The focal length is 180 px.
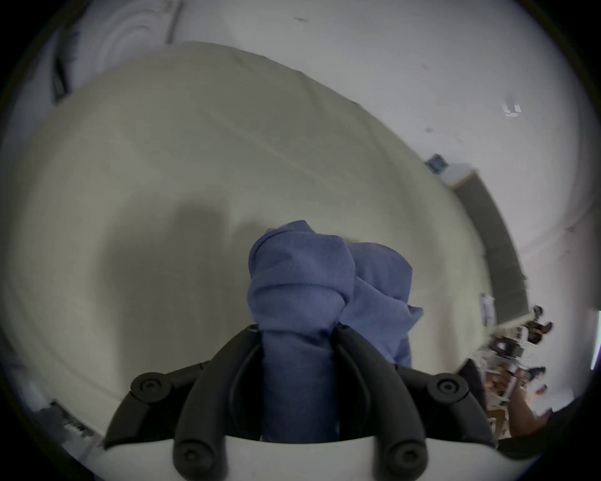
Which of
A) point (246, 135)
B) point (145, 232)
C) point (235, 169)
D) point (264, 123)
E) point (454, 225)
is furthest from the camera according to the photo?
point (454, 225)

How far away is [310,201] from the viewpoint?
0.212m

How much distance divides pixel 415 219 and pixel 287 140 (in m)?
0.314

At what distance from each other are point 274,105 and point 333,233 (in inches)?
11.13

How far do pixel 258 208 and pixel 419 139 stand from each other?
51.07 inches

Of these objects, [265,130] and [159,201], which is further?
[265,130]

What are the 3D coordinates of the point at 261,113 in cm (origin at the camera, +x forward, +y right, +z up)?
(25.0, -6.6, 21.8)

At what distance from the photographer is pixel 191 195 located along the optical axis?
0.147m

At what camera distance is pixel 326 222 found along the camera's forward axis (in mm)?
210

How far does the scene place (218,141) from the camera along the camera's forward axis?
18.6 centimetres

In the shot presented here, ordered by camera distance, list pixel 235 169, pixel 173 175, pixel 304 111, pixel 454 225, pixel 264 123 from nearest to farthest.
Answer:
pixel 173 175
pixel 235 169
pixel 264 123
pixel 304 111
pixel 454 225

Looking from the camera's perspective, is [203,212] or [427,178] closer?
[203,212]

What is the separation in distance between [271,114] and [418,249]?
0.373 metres

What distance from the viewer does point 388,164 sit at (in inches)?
16.25

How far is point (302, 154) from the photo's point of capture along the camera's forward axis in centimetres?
24.5

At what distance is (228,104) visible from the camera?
224 millimetres

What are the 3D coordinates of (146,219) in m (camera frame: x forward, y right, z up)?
(0.119, -0.138, 0.020)

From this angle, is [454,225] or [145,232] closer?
[145,232]

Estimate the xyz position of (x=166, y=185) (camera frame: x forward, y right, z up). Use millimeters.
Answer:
(137, -132, 55)

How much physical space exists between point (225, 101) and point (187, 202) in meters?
0.220

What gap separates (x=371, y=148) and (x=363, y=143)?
0.033 m

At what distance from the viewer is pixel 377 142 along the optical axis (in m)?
0.472

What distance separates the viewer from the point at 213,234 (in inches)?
5.74
